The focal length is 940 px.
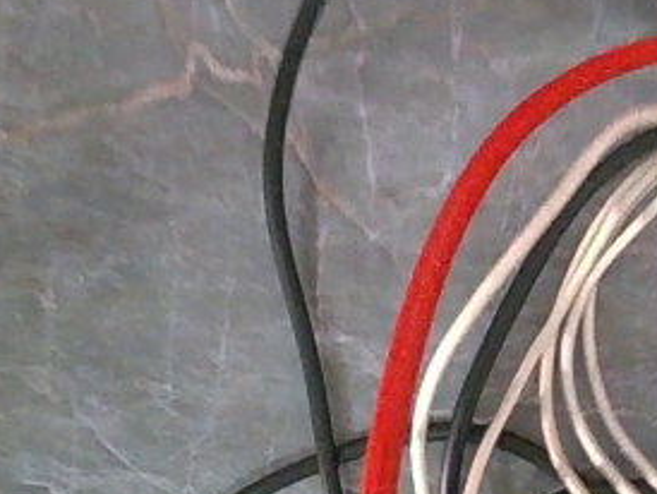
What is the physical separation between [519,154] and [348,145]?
0.029 m

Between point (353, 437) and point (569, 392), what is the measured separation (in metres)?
0.038

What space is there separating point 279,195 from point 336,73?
23mm

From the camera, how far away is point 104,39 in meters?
0.174

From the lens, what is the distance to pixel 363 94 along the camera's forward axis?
0.163m

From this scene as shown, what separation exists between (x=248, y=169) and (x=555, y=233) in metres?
0.054

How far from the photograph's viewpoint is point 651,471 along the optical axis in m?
0.146

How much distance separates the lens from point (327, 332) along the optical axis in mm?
162

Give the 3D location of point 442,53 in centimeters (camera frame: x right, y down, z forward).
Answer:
(1.9, -3.2, 16.0)

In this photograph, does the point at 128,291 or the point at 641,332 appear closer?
the point at 641,332

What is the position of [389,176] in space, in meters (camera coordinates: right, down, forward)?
(0.011, -0.012, 0.161)

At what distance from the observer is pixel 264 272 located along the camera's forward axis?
0.542 feet

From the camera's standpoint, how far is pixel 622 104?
0.153m

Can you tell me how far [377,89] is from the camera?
6.40 inches

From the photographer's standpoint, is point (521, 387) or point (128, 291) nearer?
point (521, 387)

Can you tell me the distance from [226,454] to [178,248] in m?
0.037

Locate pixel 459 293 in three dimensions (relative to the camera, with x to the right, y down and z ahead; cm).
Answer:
(2.2, 0.8, 15.7)

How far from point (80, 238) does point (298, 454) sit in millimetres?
56

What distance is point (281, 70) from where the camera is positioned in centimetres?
16.5

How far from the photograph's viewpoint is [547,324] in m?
0.151
